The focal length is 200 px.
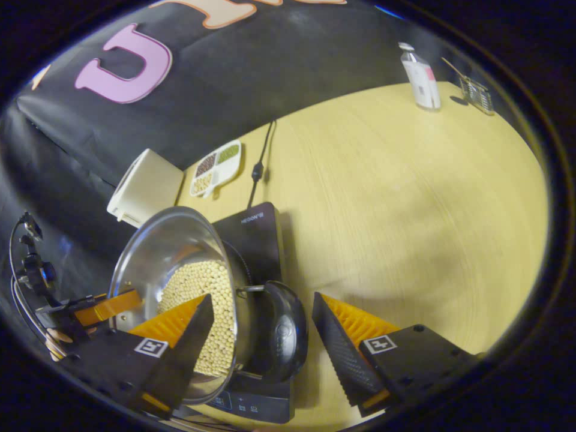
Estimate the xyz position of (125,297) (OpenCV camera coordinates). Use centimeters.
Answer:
(-25.2, 14.9, 19.4)

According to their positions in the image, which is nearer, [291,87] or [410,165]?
[410,165]

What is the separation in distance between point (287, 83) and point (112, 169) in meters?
0.605

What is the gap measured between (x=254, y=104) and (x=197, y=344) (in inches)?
19.76

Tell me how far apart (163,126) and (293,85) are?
0.355 metres

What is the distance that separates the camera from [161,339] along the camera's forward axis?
6.1 centimetres

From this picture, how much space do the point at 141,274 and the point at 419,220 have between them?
1.336 feet

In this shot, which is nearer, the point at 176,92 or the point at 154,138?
the point at 176,92

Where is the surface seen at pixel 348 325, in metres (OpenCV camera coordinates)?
(0.038, 0.071, 0.091)

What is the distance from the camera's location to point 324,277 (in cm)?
19.9

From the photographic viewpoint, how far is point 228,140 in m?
0.485

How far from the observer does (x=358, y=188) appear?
0.236m

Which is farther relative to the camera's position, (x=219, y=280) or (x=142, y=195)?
(x=142, y=195)

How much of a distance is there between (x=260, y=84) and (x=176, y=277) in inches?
18.56

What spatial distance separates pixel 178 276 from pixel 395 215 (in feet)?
1.009

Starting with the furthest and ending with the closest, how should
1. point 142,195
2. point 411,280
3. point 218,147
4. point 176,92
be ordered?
point 218,147 → point 142,195 → point 176,92 → point 411,280

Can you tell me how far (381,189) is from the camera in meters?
0.220

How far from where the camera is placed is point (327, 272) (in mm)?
201

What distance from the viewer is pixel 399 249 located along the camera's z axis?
0.576 feet

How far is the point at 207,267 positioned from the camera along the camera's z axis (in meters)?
0.221

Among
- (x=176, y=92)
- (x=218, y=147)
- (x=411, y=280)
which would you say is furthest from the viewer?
(x=218, y=147)

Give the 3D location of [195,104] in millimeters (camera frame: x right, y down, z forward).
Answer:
(-210, -312, 349)

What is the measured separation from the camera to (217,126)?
0.430m
